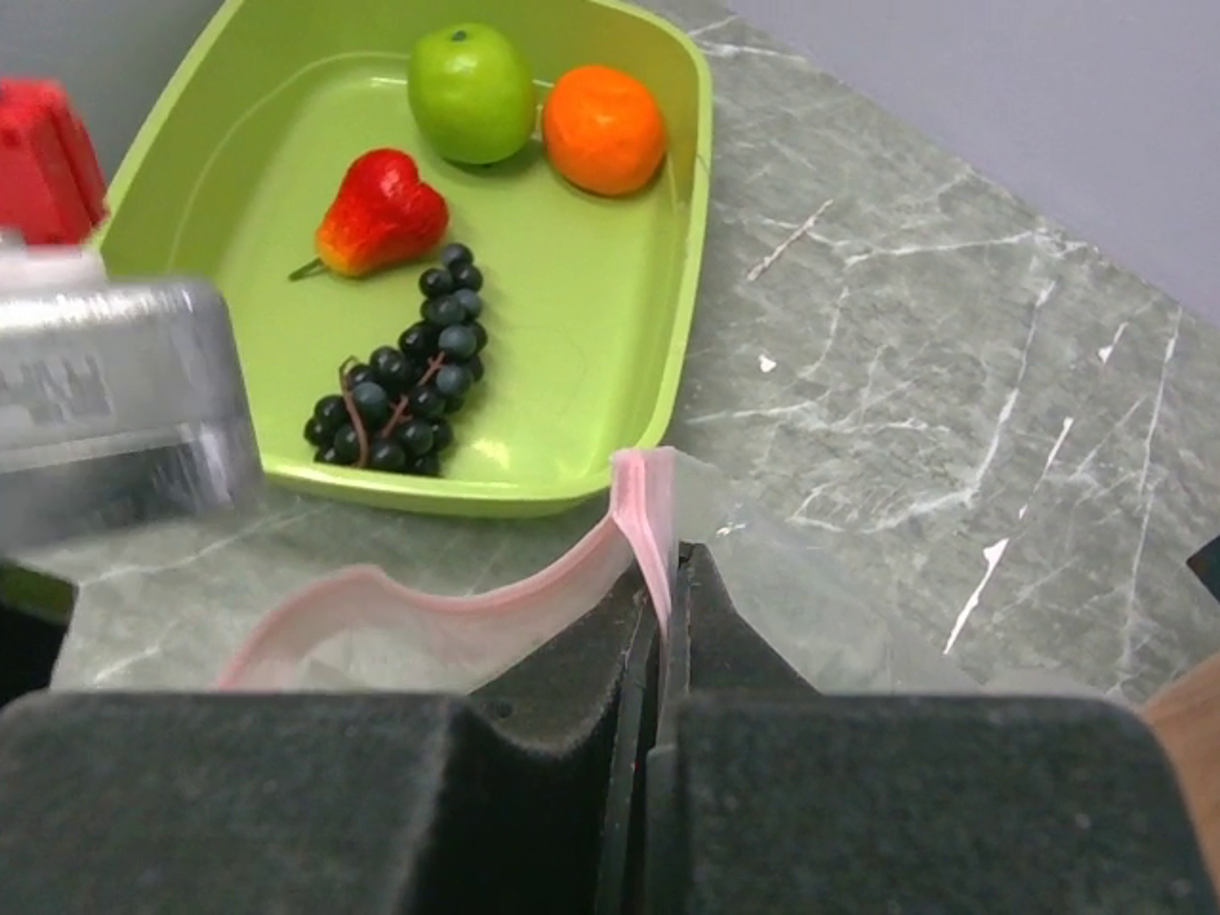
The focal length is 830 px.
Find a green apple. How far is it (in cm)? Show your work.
Location: (469, 84)
Edges: (408, 93), (534, 93)
Apparent size = 534 − 408 = 126 px
True size ≈ 7.4 cm
Distance from the camera = focal length × true size ÷ apparent size = 830 × 7.4 ÷ 126 = 48.7 cm
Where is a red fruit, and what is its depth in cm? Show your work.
Location: (386, 218)
Edges: (321, 260), (422, 182)
Apparent size = √((422 − 321)² + (260 − 182)²) = 128 px
True size ≈ 7.3 cm
Distance from the camera = focal length × true size ÷ apparent size = 830 × 7.3 ÷ 128 = 47.3 cm
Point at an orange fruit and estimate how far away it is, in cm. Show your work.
Location: (599, 115)
Edges: (603, 67), (603, 195)
Apparent size = 195 − 67 = 128 px
True size ≈ 7.8 cm
Distance from the camera = focal length × true size ÷ apparent size = 830 × 7.8 ÷ 128 = 50.6 cm
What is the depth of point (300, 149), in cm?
51.1
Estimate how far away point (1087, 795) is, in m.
0.031
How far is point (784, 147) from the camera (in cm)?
61.3
